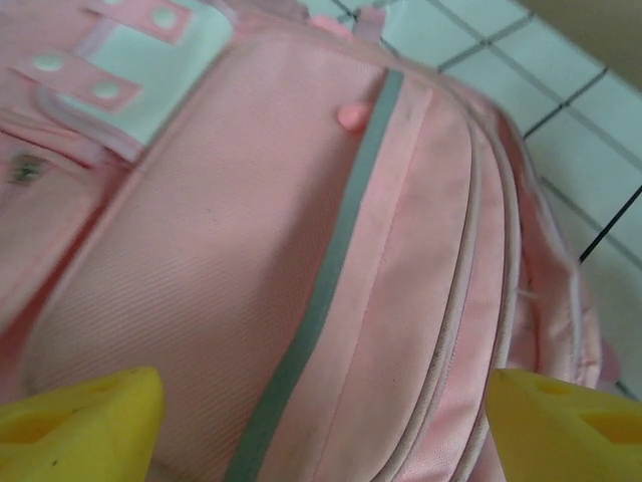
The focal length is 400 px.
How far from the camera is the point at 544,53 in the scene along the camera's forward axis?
1.358 ft

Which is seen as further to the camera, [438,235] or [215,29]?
[215,29]

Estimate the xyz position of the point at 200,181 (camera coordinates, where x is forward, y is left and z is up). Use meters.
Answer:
(0.168, 0.050, 0.026)

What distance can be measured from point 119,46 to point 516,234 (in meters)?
0.225

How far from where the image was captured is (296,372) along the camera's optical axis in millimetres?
138

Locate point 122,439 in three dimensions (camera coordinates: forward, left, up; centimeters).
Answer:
(7.7, 3.8, -3.8)

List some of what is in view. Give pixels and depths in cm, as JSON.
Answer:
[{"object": "bag", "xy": [201, 231], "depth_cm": 15.6}]

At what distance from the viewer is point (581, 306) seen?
184 millimetres

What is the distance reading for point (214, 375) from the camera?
13.6 cm

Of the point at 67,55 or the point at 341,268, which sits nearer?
the point at 341,268

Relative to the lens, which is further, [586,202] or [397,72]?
[586,202]

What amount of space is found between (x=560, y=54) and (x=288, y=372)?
459mm

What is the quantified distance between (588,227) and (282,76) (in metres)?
0.270

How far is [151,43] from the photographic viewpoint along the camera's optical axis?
214 millimetres

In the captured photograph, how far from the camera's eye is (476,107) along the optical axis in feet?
0.722

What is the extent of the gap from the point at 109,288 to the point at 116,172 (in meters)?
0.068

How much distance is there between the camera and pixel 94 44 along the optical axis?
0.210 meters

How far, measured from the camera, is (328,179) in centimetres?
18.1
